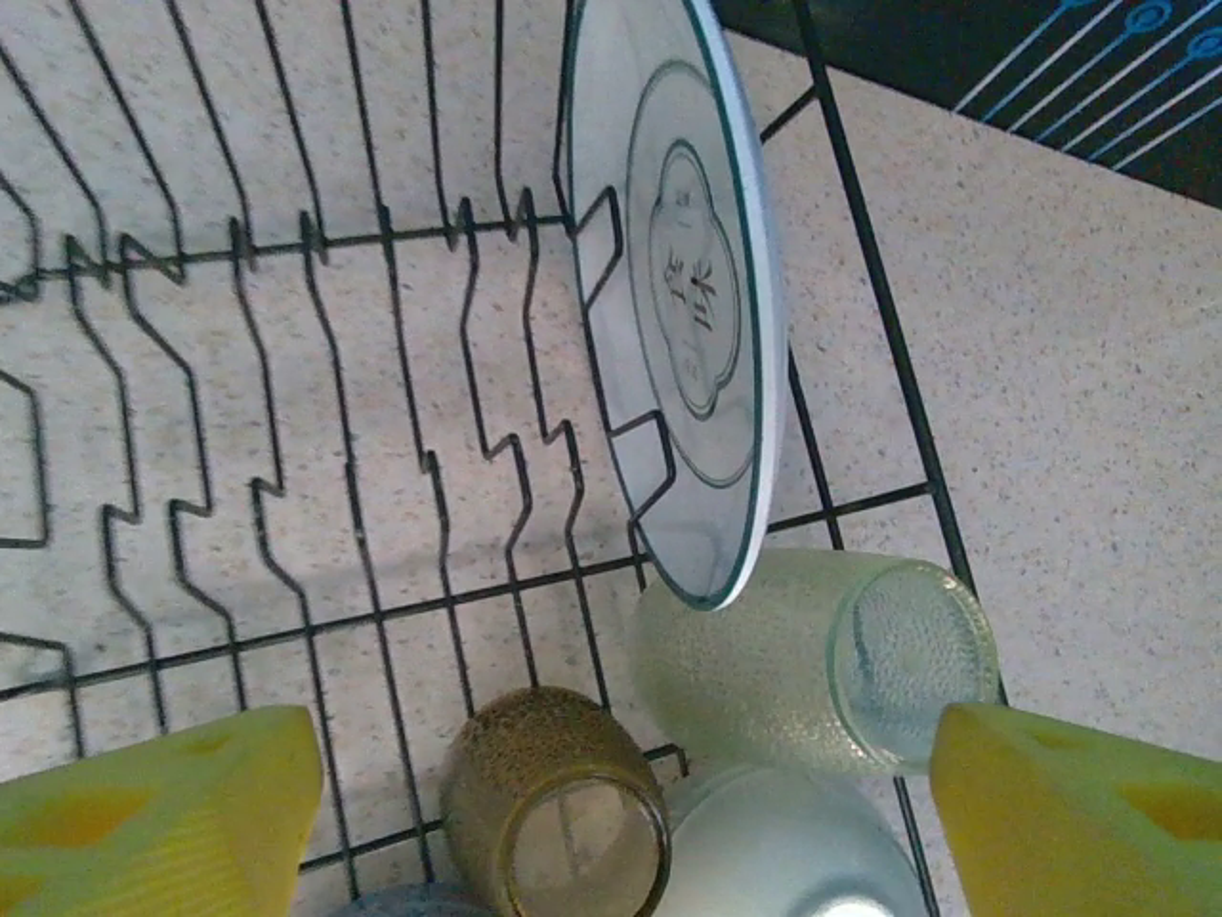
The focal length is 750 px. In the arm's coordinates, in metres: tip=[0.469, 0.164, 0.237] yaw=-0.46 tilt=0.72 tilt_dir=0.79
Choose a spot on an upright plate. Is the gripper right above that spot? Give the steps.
Upright plate: pixel (697, 306)
Spot straight below the gripper: (475, 665)
Gap right in the image ~ 0.057 m
Gap up in the image ~ 0.114 m
Image right, in the arm's axes = (cos(yaw), sin(yaw)) = (cos(-0.46), sin(-0.46)) = (0.896, -0.444)
Image up, in the arm's axes = (-sin(yaw), cos(yaw)) = (0.444, 0.896)
Move = gap right * image right + gap up * image up = 0.057 * (0.896, -0.444) + 0.114 * (0.444, 0.896) = (0.102, 0.077) m
Goal = tip + move = (0.469, 0.164) + (0.102, 0.077) = (0.571, 0.241) m
Length of the move = sqrt(0.102**2 + 0.077**2) = 0.128 m
Lined up (within 0.02 m)? 0.128 >= 0.02, so no
